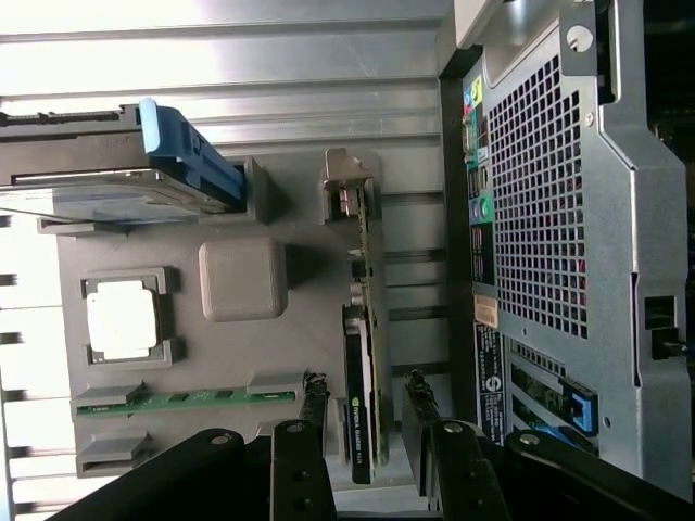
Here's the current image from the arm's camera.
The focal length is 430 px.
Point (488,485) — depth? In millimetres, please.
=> 81
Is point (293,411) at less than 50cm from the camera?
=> Yep.
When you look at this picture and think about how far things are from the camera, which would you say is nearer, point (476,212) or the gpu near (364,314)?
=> gpu near (364,314)
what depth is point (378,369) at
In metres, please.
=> 0.229
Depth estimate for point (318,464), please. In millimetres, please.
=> 88
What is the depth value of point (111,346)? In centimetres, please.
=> 26.9
